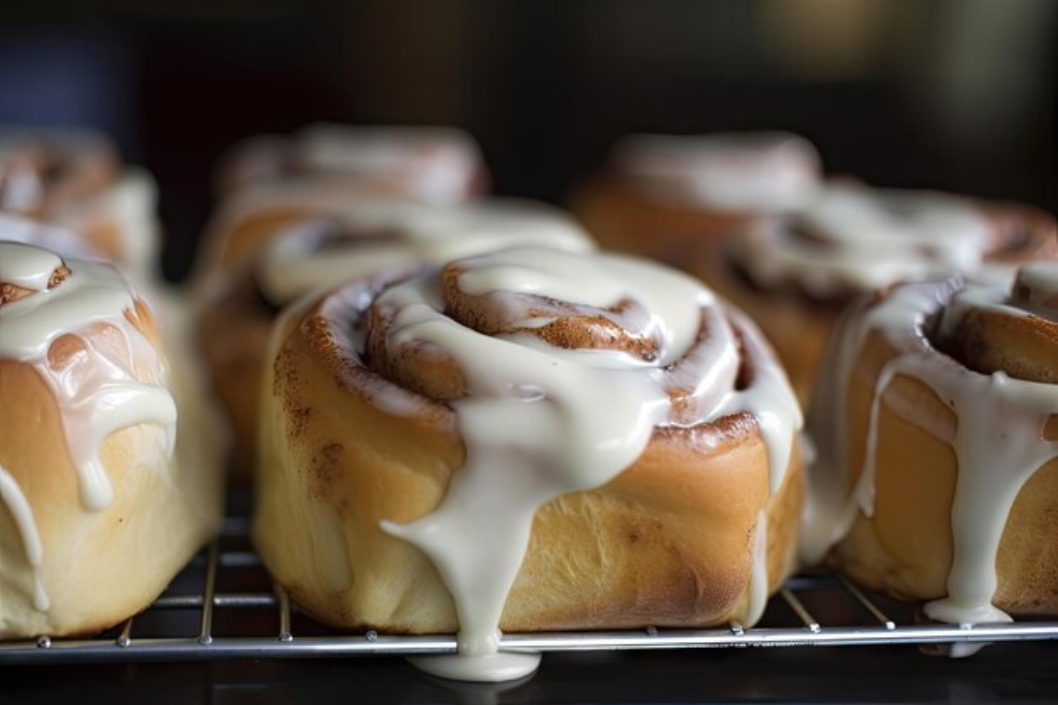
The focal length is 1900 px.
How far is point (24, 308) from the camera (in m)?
0.318
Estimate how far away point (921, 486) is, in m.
0.339
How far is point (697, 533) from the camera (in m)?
0.320
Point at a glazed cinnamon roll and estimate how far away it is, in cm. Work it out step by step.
Position in the image: (528, 452)
Endpoints: (264, 452), (796, 452)
Size in the image = 796 - 264 = 532 px
Actual size ≈ 9.0 cm
Distance from the camera = focal length · actual size / size in the image = 1900 · 9.0 / 532 = 32.1 cm
